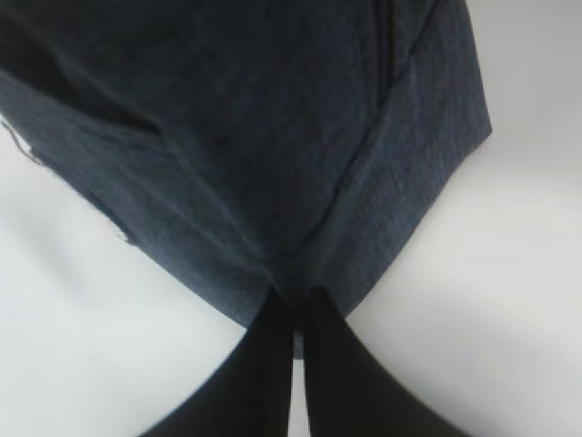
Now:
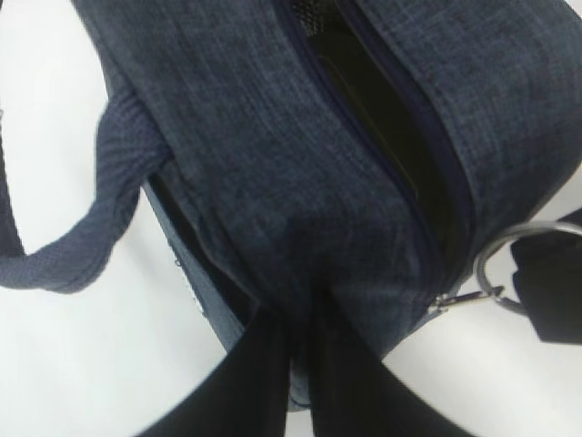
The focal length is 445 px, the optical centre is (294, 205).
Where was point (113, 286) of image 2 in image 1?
out of view
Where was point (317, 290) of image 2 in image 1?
moved
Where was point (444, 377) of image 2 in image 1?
[427, 244]
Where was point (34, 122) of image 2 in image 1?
out of view
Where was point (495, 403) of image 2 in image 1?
[514, 256]
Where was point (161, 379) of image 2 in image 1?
[16, 368]
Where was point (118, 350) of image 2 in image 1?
out of view
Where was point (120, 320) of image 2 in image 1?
out of view
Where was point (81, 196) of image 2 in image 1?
out of view
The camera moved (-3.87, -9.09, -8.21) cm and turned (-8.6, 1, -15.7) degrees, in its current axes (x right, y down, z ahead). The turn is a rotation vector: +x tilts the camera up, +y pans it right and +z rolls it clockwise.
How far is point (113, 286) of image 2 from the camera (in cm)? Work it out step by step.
Same point in image 1: out of view, so can't triangulate
Estimated depth ≈ 26.7 cm
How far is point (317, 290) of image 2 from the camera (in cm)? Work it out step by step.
Same point in image 1: it moved, so can't triangulate
Estimated depth ≈ 11.0 cm
